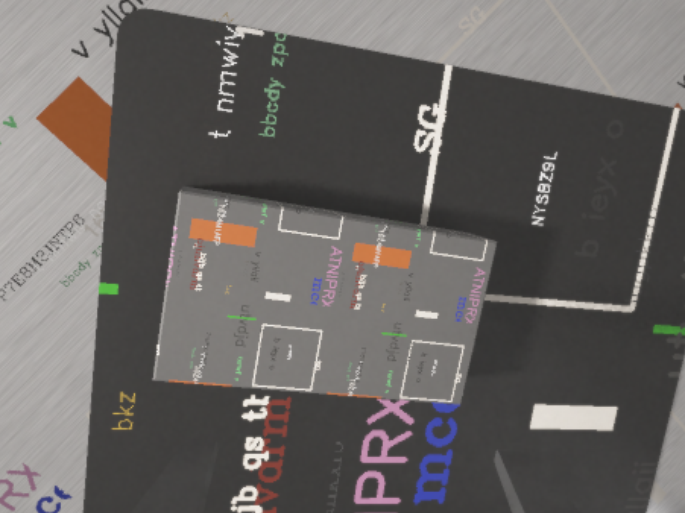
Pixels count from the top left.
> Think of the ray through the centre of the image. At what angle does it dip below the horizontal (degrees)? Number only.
72
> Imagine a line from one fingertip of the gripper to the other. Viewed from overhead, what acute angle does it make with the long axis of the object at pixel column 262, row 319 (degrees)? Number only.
8
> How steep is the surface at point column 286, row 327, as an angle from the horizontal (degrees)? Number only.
0
